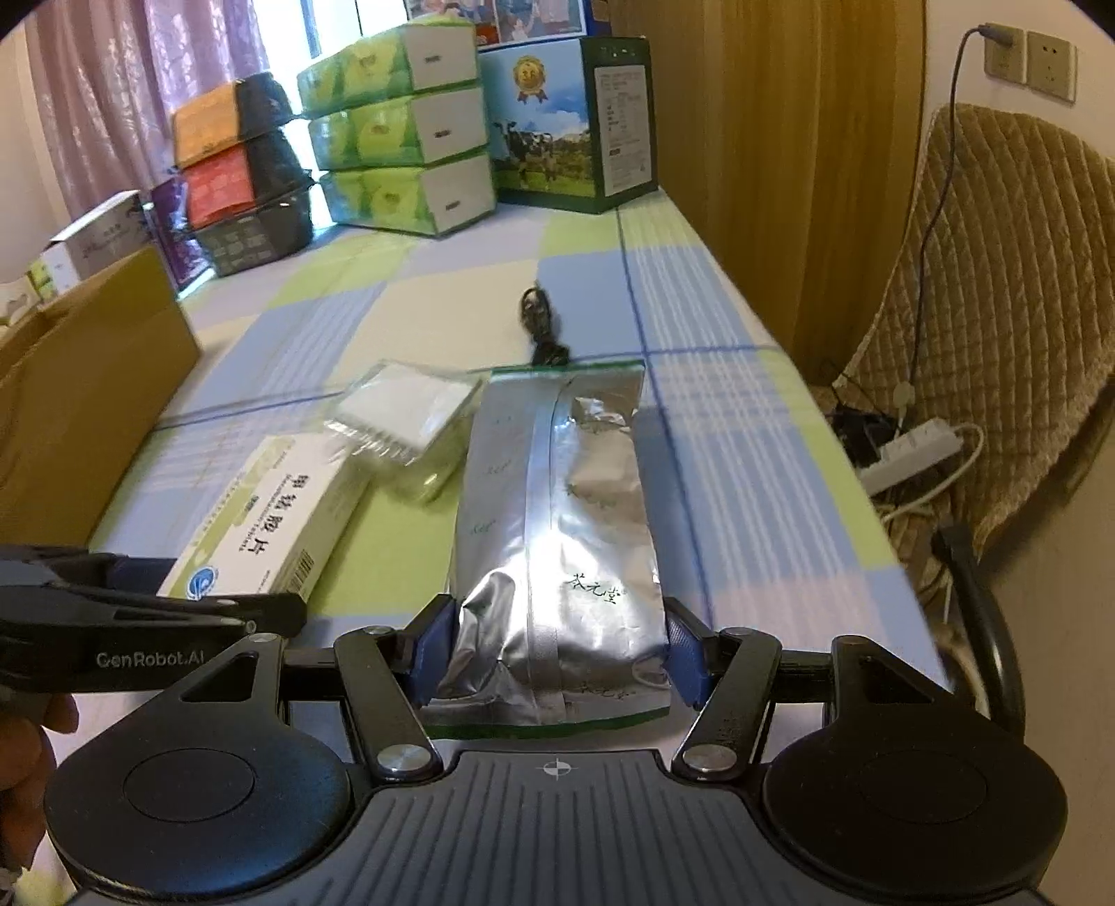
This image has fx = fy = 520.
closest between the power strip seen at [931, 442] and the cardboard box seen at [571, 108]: cardboard box
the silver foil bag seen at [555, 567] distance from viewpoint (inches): 5.3
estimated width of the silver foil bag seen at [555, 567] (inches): 2.2
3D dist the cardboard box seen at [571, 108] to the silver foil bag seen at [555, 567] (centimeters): 50.0
